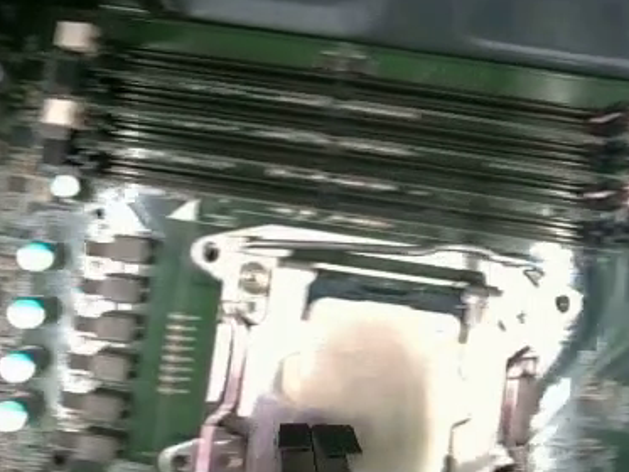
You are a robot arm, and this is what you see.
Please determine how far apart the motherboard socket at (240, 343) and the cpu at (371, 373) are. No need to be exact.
About 3cm.
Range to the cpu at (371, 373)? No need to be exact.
About 17cm.
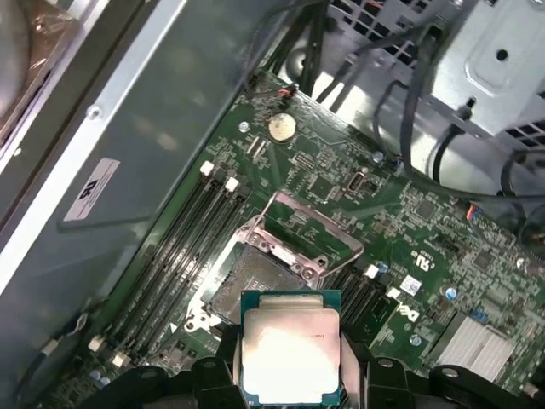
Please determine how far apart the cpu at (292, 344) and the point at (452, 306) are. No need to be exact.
About 17cm.
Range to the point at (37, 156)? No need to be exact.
About 10cm.
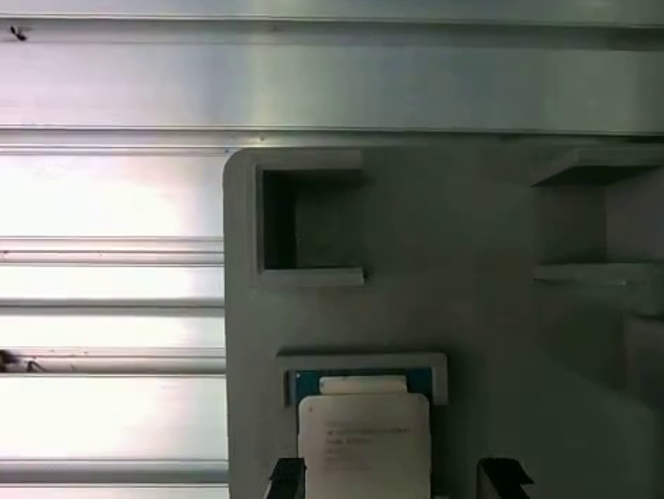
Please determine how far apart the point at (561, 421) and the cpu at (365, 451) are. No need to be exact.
About 7cm.
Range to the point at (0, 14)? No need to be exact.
About 21cm.
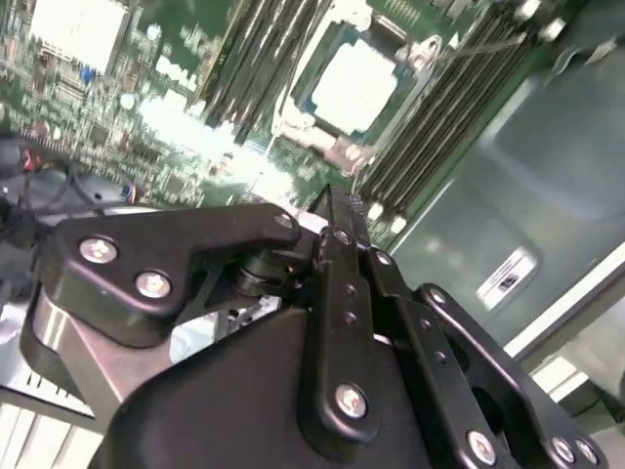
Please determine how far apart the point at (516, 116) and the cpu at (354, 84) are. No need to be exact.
About 11cm.
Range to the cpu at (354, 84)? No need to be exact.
About 24cm.
